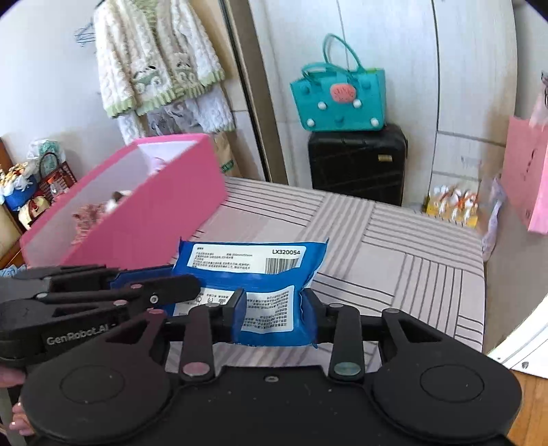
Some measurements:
**From where this photo was taken, how far away is the spot at <466, 232>? Use inches. Answer in JSON.**
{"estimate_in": 10.1}

**From where this photo was taken, how far away is the spot at <85, 334>? Use inches. Answer in JSON.**
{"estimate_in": 3.4}

**From where this photo was taken, how far away is the spot at <174, 36>? Use inches. Answer in JSON.**
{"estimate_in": 32.0}

